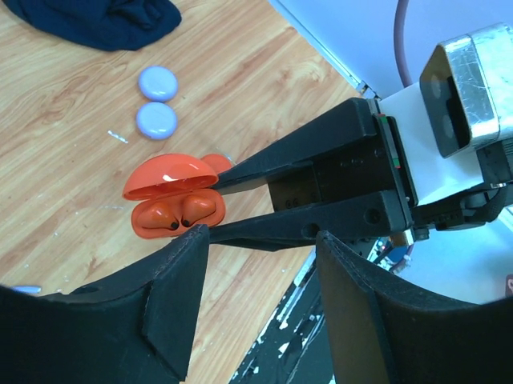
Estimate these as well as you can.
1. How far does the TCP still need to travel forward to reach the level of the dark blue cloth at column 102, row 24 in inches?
Along the tool axis, the dark blue cloth sits beyond the tool tip by 12.1 in.
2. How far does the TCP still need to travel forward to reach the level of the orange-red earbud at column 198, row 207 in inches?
Along the tool axis, the orange-red earbud at column 198, row 207 sits beyond the tool tip by 0.5 in.
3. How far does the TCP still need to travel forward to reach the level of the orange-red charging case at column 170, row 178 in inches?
Along the tool axis, the orange-red charging case sits beyond the tool tip by 0.7 in.
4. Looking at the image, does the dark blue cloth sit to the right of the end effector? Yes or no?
No
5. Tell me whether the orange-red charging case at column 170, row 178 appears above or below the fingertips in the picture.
In the picture, the orange-red charging case at column 170, row 178 is above the fingertips.
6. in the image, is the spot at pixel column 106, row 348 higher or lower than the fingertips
In the image, the spot at pixel column 106, row 348 appears lower than the fingertips.
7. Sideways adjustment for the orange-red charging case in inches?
The side-to-side move that centers the gripper on the orange-red charging case is 1.7 in left.
